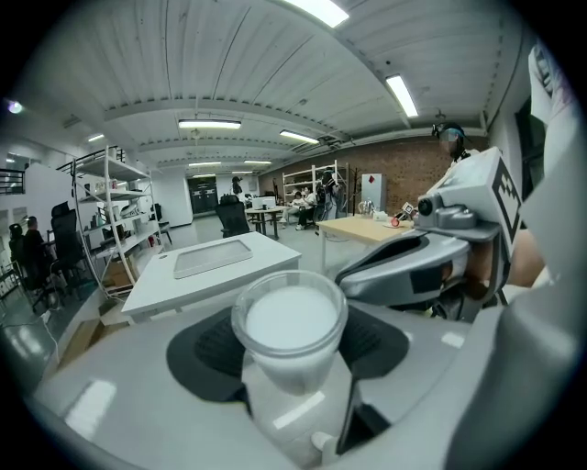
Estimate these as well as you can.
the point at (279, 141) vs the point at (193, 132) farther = the point at (279, 141)
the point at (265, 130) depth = 3.0 m
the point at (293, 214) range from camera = 4.0 m
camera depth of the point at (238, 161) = 4.8 m
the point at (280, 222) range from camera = 4.1 m
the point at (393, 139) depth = 2.5 m
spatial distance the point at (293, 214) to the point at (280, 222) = 0.5 m
